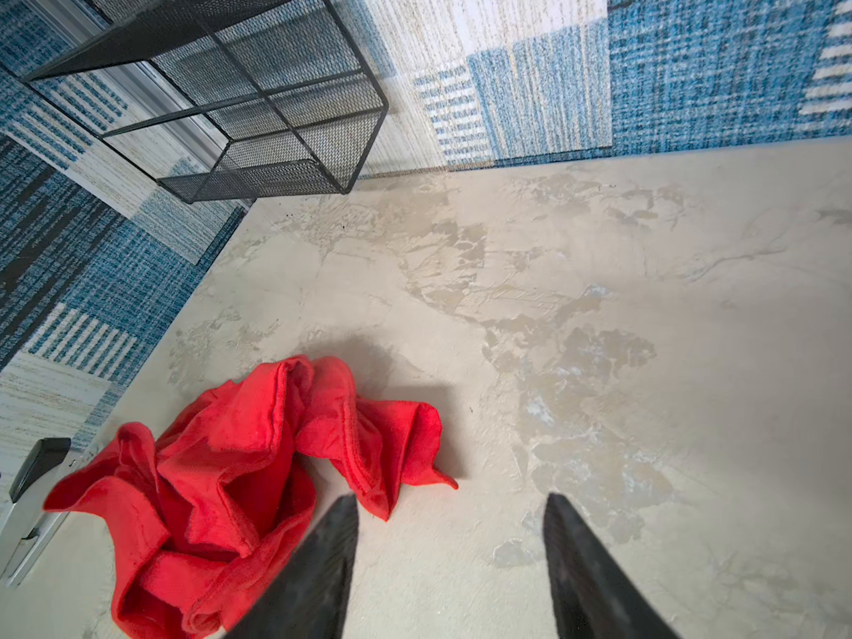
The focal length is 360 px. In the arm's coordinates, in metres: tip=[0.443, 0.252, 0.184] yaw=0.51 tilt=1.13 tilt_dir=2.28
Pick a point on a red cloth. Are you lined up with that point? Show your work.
Red cloth: pixel (202, 498)
Spot straight below the gripper: (553, 559)
Gap right in the picture ≈ -0.222 m
Gap up in the picture ≈ 0.037 m
Picture right, in the arm's axes = (cos(yaw), sin(yaw)) = (cos(0.51), sin(0.51)) = (0.873, 0.488)
Picture up, in the arm's axes = (-sin(yaw), cos(yaw)) = (-0.488, 0.873)
Move = gap right · picture right + gap up · picture up = -0.222 · (0.873, 0.488) + 0.037 · (-0.488, 0.873) = (-0.212, -0.076) m
Goal = tip + move = (0.443, 0.252) + (-0.212, -0.076) = (0.231, 0.176) m
Distance to move = √((-0.212)² + (-0.076)²) = 0.225 m
Lined up (within 0.02 m)? 0.225 ≥ 0.02, so no
